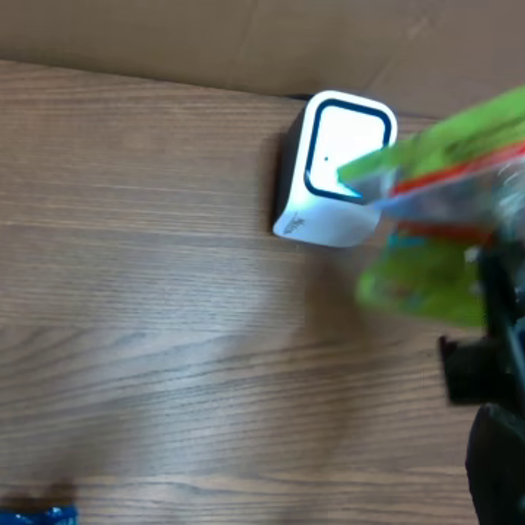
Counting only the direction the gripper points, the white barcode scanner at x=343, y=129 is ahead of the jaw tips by 0.355 m.
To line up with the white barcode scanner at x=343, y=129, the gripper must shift right.
